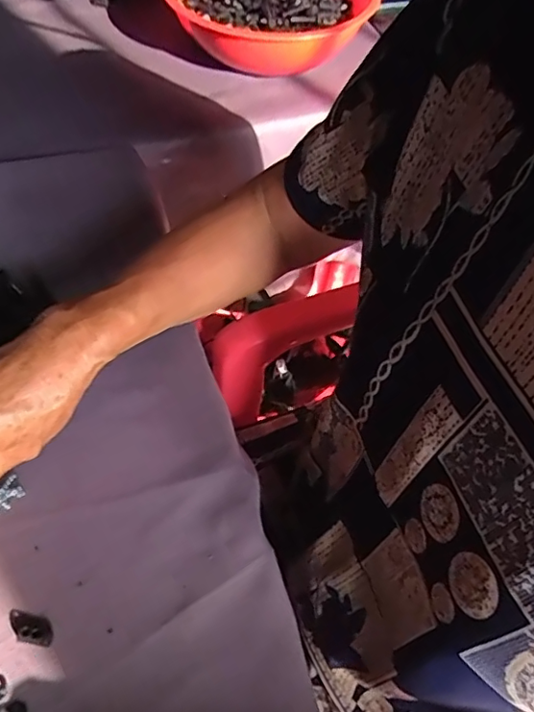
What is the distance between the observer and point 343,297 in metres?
0.505

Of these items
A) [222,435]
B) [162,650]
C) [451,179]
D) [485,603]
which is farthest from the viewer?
[222,435]

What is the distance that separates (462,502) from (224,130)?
0.526 metres

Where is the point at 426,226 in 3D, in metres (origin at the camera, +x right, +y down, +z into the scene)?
(0.077, -0.062, 0.268)

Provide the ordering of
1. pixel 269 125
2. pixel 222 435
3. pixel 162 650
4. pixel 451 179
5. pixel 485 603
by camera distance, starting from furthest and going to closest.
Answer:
pixel 269 125 → pixel 222 435 → pixel 162 650 → pixel 451 179 → pixel 485 603

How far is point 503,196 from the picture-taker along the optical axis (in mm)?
220

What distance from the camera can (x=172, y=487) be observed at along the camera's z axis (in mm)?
364

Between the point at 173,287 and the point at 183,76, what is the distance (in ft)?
1.472

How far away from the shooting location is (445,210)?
0.257m

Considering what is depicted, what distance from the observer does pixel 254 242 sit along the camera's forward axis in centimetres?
40.8

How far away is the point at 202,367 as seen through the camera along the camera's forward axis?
42.2cm

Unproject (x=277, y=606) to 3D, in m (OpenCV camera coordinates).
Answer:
(0.006, 0.154, 0.325)

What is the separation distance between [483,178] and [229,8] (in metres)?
0.570

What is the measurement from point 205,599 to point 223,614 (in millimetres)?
14

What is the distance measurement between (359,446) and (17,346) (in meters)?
0.214

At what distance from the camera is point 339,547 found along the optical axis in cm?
36.3

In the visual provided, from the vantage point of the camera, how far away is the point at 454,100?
0.824 feet

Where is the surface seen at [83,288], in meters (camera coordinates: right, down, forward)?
(-0.156, -0.056, 0.476)

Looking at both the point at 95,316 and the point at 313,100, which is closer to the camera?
the point at 95,316

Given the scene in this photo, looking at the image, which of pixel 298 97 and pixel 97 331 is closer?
pixel 97 331

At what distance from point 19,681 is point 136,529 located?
0.330 ft

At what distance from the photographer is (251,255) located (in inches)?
16.13

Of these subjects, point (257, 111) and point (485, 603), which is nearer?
point (485, 603)
